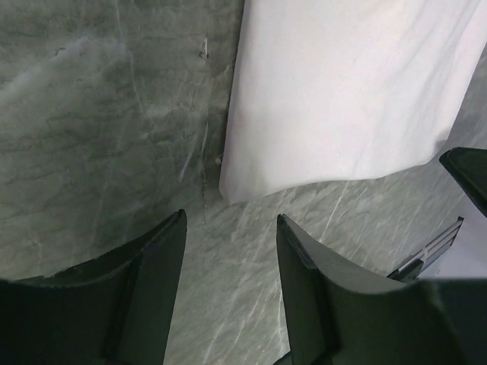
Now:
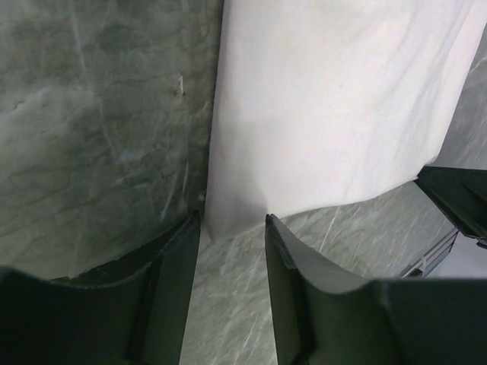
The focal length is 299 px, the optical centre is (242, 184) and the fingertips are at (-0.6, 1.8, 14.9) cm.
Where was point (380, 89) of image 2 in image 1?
[392, 67]
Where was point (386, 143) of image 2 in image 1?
[395, 122]
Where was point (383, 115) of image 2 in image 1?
[394, 93]
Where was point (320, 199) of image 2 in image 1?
[330, 172]
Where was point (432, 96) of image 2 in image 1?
[443, 79]
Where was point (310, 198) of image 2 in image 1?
[320, 169]
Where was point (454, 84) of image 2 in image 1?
[465, 69]
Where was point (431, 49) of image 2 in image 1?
[445, 29]
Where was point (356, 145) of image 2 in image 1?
[366, 122]
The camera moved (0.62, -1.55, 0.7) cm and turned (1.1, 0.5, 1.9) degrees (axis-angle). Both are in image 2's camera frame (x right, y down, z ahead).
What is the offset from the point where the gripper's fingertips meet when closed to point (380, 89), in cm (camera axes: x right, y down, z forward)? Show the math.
In image 1: (392, 67)
Lens distortion: small
With the camera's turn undone = (392, 67) rotated by (-1.1, -0.5, -1.9) degrees = (384, 69)
Shift in y = 69 - 89 = -20 px
Pixels from centre = 69 - 184 = -115 px
Depth = (focal length × move down - pixels from centre × move ahead) / shift = (299 × (-1.55) - (-115) × 0.7) / (-20) = (-463.45 - (-80.5)) / (-20) = -382.95 / (-20) = 19.1 cm
Right of the camera = (x - centre x) × depth / focal length = (380 - 242) × 19.1 / 299 = 8.8 cm
Down from the camera = (y - centre y) × depth / focal length = (89 - 184) × 19.1 / 299 = -6.1 cm
From the fingertips = (right, down, depth) - fingertips = (8.8, -6.1, 19.1) - (-0.6, 1.8, 14.9) = (9.4, -7.9, 4.2) cm
Between the fingers? no
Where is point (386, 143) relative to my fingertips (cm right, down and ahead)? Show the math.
In image 1: (395, 122)
Lens distortion: small
With the camera's turn undone = (395, 122) rotated by (-1.1, -0.5, -1.9) degrees = (389, 123)
Shift in y = 123 - 143 = -20 px
Pixels from centre = 123 - 184 = -61 px
Depth = (focal length × move down - pixels from centre × move ahead) / shift = (299 × (-1.55) - (-61) × 0.7) / (-20) = (-463.45 - (-42.7)) / (-20) = -420.75 / (-20) = 21.0 cm
Right of the camera = (x - centre x) × depth / focal length = (386 - 242) × 21.0 / 299 = 10.1 cm
Down from the camera = (y - centre y) × depth / focal length = (143 - 184) × 21.0 / 299 = -2.9 cm
From the fingertips = (right, down, depth) - fingertips = (10.1, -2.9, 21.0) - (-0.6, 1.8, 14.9) = (10.7, -4.7, 6.1) cm
Between the fingers? no
